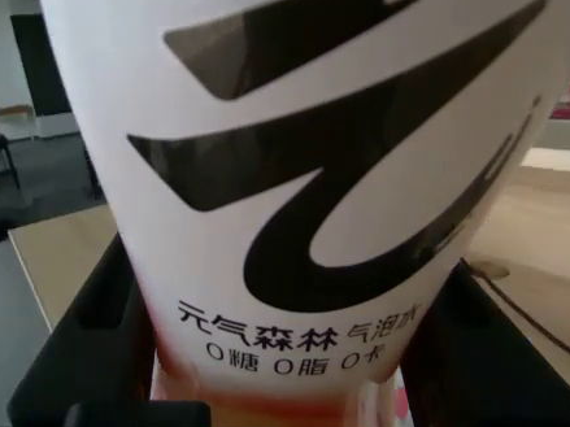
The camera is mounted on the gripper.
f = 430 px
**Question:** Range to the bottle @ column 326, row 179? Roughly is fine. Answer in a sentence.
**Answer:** The distance from the camera to the bottle @ column 326, row 179 is 51 mm.

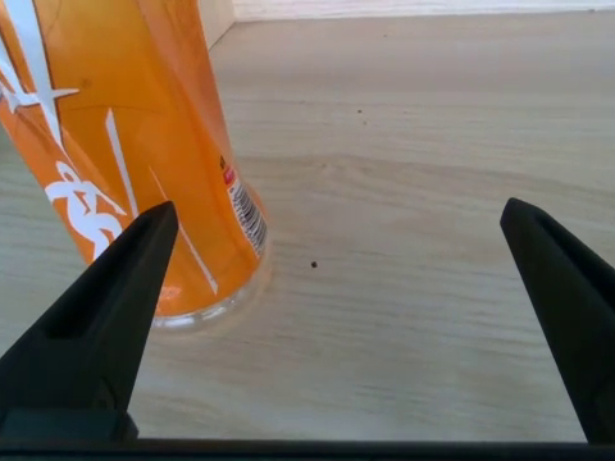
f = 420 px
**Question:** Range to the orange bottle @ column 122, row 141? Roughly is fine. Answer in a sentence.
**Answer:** The distance from the camera to the orange bottle @ column 122, row 141 is 106 mm.

